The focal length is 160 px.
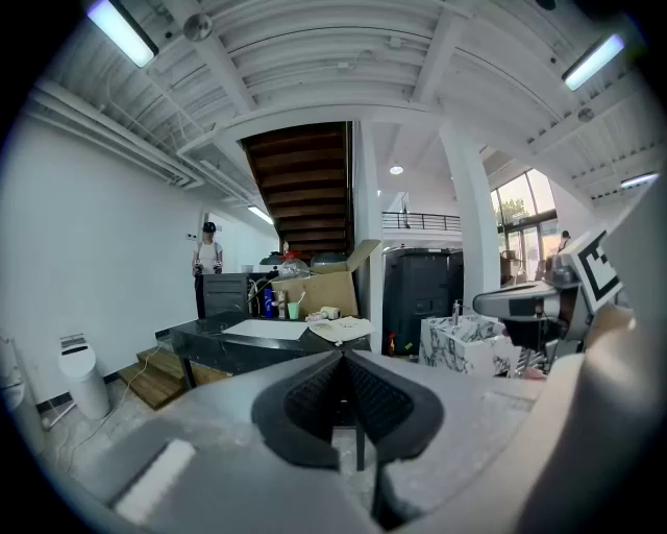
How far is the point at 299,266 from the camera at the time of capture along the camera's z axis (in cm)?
118.3

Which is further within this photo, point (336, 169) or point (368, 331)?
point (336, 169)

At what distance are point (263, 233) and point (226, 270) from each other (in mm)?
1772

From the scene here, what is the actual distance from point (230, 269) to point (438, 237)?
484.9 cm

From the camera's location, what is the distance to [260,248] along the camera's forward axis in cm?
414.1

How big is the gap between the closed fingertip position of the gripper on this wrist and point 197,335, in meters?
0.80

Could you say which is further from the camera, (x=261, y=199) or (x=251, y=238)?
(x=251, y=238)

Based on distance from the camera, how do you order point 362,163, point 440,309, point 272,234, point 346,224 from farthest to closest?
point 272,234
point 346,224
point 362,163
point 440,309

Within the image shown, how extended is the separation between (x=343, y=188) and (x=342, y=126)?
838mm

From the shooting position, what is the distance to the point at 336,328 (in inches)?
26.45

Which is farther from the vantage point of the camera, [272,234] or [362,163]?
[272,234]

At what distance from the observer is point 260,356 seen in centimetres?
51.0

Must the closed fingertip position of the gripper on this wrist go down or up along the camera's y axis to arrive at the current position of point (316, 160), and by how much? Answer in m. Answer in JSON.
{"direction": "up", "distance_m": 1.423}

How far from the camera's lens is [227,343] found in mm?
523

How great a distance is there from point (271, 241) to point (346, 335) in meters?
4.75

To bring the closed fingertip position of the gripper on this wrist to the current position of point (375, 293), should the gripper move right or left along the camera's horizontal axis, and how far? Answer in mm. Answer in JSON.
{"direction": "right", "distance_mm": 291}

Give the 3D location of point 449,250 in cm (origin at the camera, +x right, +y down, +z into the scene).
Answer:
(98.1, -16.7, 119.0)

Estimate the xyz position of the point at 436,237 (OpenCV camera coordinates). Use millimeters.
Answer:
(2395, -790, 3382)

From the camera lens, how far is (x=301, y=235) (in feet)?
9.25

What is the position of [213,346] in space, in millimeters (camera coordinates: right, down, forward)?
(-523, 326, 525)

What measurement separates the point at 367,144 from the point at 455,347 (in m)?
1.65

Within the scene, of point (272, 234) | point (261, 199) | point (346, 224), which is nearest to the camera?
point (346, 224)

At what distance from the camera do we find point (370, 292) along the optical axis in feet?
3.91

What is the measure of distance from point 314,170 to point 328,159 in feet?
1.02

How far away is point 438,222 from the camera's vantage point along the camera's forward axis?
344.2cm

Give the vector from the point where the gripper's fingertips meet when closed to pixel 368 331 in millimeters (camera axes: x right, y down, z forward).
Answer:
(129, 211, 535)

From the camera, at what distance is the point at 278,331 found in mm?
754
